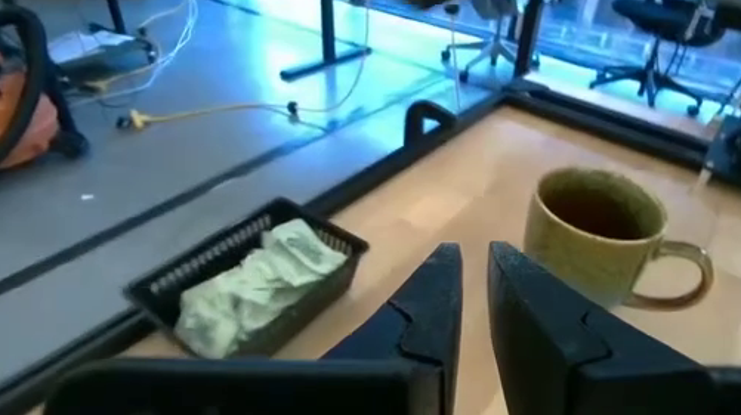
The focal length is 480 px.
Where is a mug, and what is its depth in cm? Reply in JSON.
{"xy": [596, 220], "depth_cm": 42.6}
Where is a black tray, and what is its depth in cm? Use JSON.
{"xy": [153, 293], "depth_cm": 36.5}
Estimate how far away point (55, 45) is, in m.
2.724
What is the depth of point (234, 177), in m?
2.042
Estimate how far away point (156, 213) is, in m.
1.806
